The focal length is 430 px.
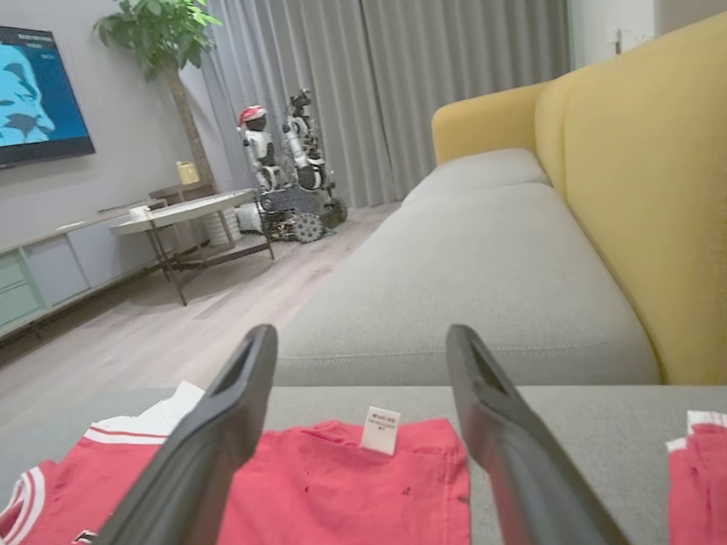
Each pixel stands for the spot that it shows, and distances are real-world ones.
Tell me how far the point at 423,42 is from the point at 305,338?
329.0cm

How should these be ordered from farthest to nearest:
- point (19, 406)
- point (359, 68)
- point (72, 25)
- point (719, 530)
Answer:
point (359, 68) → point (72, 25) → point (19, 406) → point (719, 530)

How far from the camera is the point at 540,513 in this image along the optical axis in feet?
0.201

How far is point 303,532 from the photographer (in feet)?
0.905

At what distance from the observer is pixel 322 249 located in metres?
2.694

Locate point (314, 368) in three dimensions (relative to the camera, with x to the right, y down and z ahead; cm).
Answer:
(-7.3, 14.4, 63.6)

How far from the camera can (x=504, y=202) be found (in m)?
1.227

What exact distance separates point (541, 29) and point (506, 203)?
8.514 ft

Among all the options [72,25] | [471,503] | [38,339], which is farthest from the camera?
[72,25]

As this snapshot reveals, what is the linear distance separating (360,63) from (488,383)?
3.827m

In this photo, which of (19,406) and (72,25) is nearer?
(19,406)

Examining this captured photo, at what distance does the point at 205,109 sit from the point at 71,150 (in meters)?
1.529

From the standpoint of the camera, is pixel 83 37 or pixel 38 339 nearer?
pixel 38 339

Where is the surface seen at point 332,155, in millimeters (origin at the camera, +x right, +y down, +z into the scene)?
(-273, -1012, 3821)

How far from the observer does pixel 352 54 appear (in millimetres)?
3525

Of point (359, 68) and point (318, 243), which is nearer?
point (318, 243)

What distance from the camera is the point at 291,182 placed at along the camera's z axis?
3.167 metres

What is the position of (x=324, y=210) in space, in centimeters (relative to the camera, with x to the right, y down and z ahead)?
(-28.4, -44.5, 314.8)

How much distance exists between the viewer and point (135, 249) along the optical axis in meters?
2.591

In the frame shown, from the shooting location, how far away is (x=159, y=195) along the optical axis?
292.5 cm

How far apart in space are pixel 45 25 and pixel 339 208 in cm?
208.9

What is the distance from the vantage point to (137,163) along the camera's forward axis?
3.029m

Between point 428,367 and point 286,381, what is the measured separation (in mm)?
219
